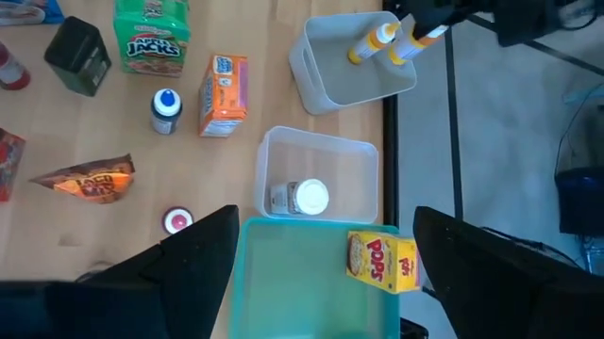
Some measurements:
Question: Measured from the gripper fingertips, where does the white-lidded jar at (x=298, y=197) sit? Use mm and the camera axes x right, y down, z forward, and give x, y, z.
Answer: -13, 18, 266

